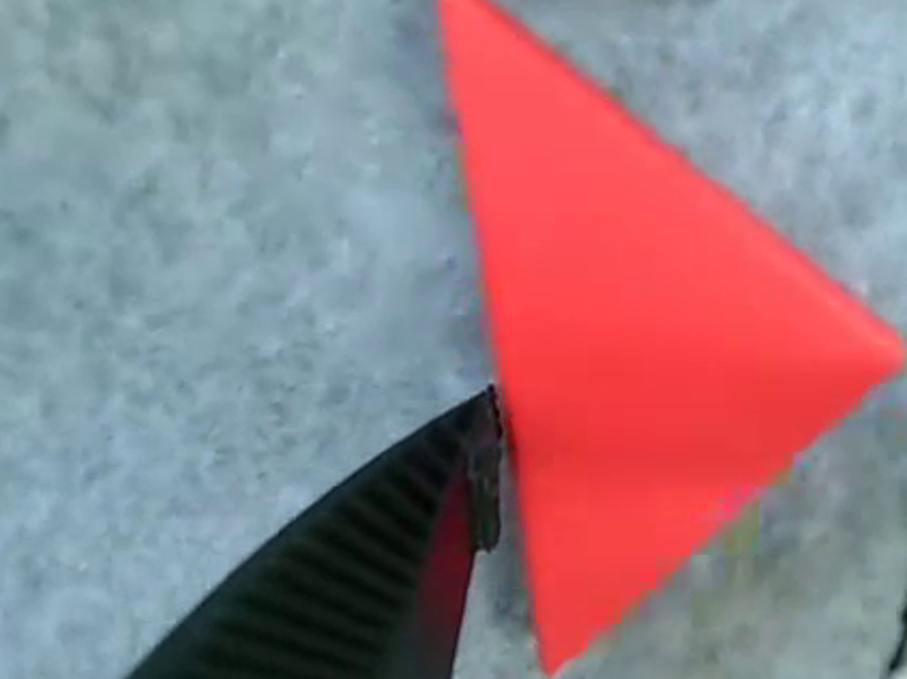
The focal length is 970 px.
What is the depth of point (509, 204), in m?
0.11
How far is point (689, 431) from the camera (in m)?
0.12
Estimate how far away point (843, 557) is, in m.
0.14
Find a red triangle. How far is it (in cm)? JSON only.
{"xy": [678, 350], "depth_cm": 11.1}
